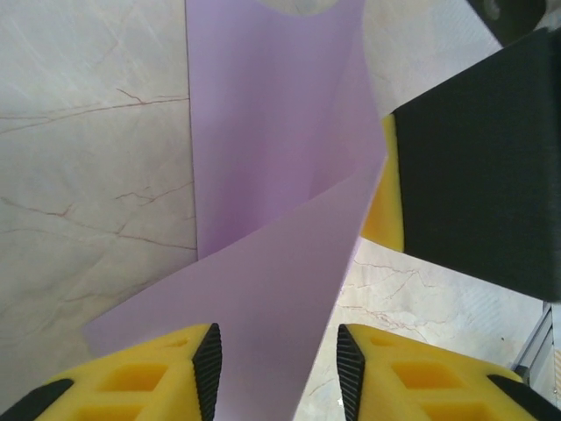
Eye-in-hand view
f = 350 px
What's the range from the camera to the paper seen at (272,175)?
~13.9 centimetres
Depth-wise, the point at (346,71) or the point at (515,220): which comes first?
the point at (515,220)
camera to the point at (500,346) distance pls
~36.0 centimetres
I'd like the distance from the camera to the point at (87,366).
~6.9 centimetres
